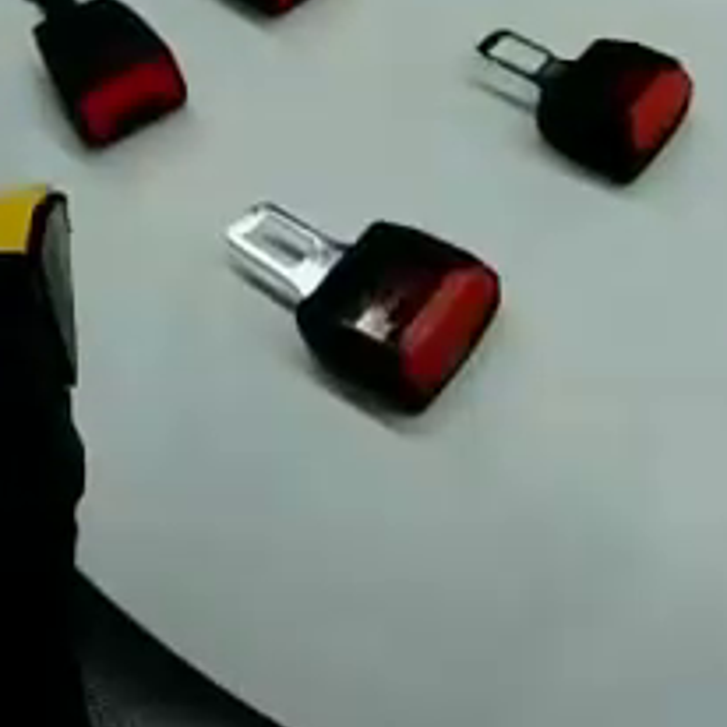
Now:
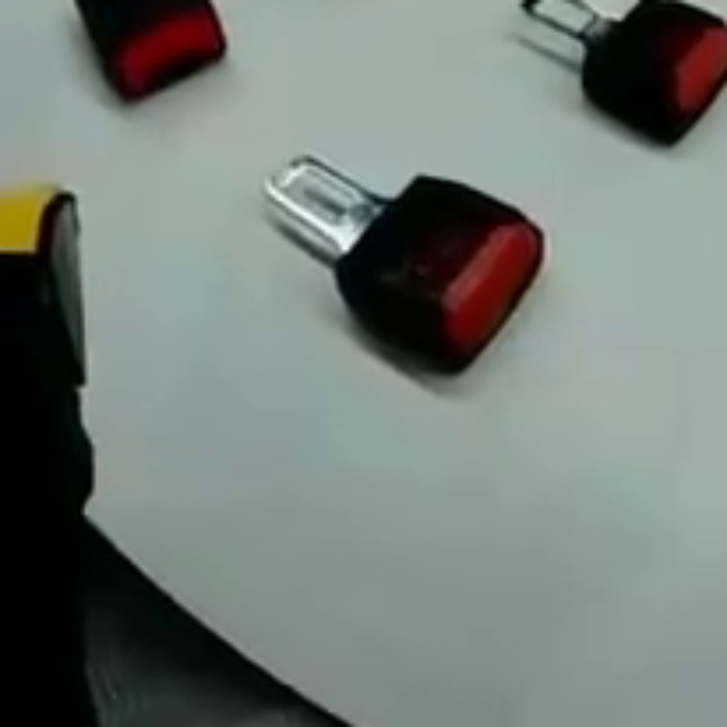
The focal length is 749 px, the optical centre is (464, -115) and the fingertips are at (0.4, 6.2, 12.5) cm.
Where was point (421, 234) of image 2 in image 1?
[379, 279]
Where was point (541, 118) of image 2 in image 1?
[497, 160]
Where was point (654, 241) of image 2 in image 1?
[614, 280]
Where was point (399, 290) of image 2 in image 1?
[358, 333]
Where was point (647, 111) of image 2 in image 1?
[603, 151]
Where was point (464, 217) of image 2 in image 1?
[419, 261]
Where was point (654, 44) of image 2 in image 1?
[609, 85]
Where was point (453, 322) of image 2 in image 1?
[410, 365]
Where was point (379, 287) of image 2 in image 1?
[338, 331]
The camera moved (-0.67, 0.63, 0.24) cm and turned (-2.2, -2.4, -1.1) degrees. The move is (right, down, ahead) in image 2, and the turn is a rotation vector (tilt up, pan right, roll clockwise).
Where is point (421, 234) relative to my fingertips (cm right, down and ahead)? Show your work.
In image 1: (379, 279)
Lens distortion: too large to triangulate
Estimated depth ≈ 19.8 cm
Right of the camera ≈ -1.2 cm
Down from the camera ≈ 10.0 cm
Offset = (right, down, depth) - fingertips = (-1.2, 10.0, 19.8) - (0.4, 6.2, 12.5) = (-1.6, 3.8, 7.3) cm
Between the fingers? no
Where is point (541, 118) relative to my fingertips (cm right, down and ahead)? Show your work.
In image 1: (497, 160)
Lens distortion: too large to triangulate
Estimated depth ≈ 27.4 cm
Right of the camera ≈ 2.9 cm
Down from the camera ≈ 8.9 cm
Offset = (right, down, depth) - fingertips = (2.9, 8.9, 27.4) - (0.4, 6.2, 12.5) = (2.5, 2.7, 14.9) cm
Between the fingers? no
